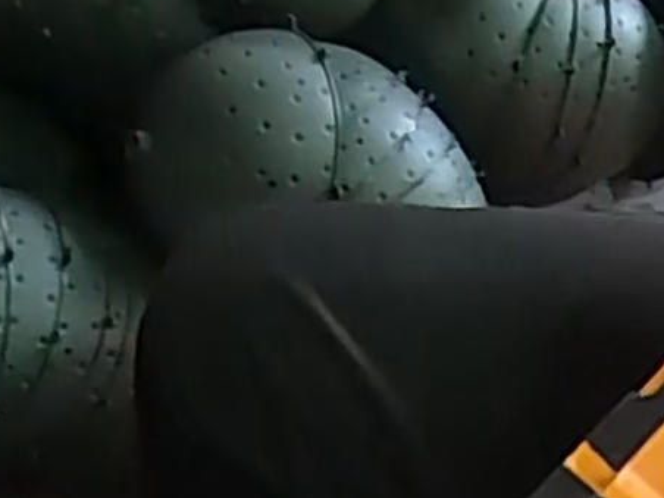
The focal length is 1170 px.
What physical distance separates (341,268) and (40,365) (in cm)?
44.2

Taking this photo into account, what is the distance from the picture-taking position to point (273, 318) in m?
0.47

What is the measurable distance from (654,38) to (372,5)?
0.919 feet

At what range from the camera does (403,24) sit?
1.03 metres

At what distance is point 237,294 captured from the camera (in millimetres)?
481

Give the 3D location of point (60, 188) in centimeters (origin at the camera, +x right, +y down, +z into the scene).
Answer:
(-24.5, -5.5, 109.4)

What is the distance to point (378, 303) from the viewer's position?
0.46 m

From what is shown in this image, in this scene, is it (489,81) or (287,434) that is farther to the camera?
(489,81)

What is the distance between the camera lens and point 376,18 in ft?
3.39

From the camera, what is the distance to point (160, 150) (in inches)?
34.25

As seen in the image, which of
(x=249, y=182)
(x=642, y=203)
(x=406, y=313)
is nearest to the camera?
(x=406, y=313)

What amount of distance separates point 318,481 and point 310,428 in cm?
2.8

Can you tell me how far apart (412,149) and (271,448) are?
0.46m

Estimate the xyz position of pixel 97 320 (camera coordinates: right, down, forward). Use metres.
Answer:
(-0.171, 0.053, 0.882)

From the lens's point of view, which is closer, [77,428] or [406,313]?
[406,313]

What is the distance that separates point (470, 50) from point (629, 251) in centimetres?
59.0

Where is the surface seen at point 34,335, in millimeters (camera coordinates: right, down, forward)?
(-208, 61, 850)

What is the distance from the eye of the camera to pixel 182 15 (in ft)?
3.29

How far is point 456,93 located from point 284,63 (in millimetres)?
202

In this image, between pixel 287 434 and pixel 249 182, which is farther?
pixel 249 182

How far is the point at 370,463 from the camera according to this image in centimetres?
47.9

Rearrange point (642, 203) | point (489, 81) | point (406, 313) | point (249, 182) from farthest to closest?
point (642, 203) → point (489, 81) → point (249, 182) → point (406, 313)

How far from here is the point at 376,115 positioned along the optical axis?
914 mm
